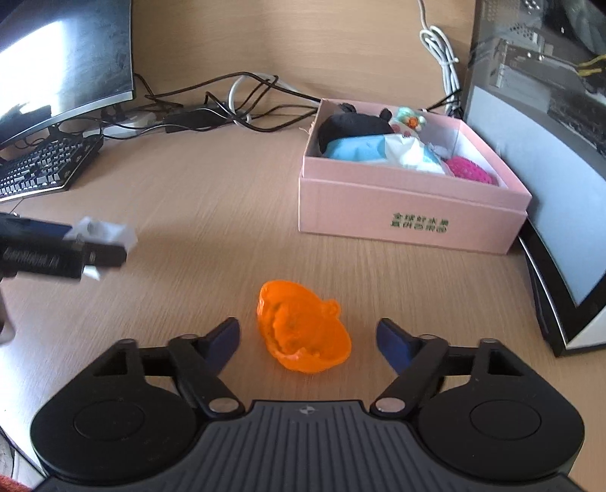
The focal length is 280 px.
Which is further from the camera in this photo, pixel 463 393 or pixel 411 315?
pixel 411 315

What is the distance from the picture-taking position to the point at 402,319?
175mm

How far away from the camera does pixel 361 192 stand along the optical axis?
19.8 cm

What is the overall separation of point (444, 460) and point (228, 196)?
274 millimetres

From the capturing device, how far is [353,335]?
6.59 inches

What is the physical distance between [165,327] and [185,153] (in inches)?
10.94

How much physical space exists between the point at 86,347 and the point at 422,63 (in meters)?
0.555

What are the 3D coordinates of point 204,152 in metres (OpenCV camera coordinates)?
(-0.139, -0.141, 0.352)

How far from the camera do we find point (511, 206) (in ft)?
0.599

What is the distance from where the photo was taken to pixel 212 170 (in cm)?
31.3

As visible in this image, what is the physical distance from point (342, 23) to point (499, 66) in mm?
250

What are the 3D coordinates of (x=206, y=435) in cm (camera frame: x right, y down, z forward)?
(-2.0, 3.6, 4.5)

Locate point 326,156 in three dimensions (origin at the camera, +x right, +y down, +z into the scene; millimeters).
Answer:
(18, -83, 229)

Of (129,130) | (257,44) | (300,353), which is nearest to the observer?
(300,353)

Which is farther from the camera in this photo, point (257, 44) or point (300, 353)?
point (257, 44)

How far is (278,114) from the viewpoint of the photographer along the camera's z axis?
0.456 m

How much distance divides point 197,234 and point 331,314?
0.484ft

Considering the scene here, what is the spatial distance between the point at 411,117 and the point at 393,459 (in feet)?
1.136

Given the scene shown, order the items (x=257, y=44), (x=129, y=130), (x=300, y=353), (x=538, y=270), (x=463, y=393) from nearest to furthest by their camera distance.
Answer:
(x=463, y=393), (x=300, y=353), (x=538, y=270), (x=257, y=44), (x=129, y=130)

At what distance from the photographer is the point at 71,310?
16.8 centimetres

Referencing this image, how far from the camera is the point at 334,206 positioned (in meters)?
0.210

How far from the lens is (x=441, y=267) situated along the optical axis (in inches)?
8.17

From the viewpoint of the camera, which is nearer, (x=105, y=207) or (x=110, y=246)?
(x=110, y=246)
